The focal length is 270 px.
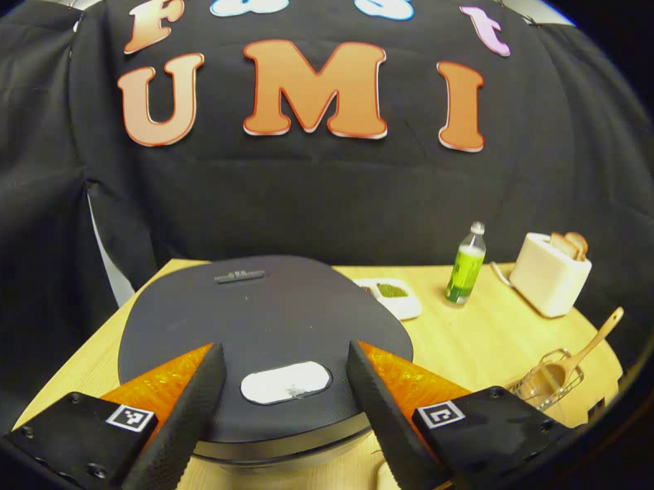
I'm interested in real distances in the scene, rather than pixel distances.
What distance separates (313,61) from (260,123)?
0.229 metres

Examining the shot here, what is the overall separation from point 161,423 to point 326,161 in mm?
638

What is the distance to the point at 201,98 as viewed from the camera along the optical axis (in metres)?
0.513

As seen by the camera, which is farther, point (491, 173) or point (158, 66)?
point (491, 173)

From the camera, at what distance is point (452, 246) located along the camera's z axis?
75.1 centimetres

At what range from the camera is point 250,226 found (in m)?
0.690

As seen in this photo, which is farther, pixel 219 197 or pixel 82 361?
pixel 219 197

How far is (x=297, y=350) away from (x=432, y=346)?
328 millimetres

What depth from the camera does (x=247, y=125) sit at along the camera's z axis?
558 millimetres

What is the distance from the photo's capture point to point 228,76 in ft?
1.608

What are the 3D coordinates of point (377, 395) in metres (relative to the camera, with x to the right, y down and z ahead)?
(0.025, 0.075, 0.098)

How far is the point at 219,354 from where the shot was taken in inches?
5.23

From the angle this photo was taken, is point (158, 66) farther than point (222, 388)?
Yes

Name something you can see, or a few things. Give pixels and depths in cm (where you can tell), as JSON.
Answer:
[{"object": "wooden spoon", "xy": [596, 335]}, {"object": "rice cooker", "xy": [263, 315], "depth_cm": 19.2}, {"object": "wooden table", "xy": [493, 340], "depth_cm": 39.4}, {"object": "green bottle", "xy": [465, 266], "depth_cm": 48.1}, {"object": "clear chopstick holder", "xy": [547, 377]}, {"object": "white toaster", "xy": [549, 270]}]

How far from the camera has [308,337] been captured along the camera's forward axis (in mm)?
174

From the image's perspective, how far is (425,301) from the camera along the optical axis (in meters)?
0.536

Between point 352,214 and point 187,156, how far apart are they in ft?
1.559

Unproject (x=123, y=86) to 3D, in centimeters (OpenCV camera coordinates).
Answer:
(-56.9, -53.9, 45.8)
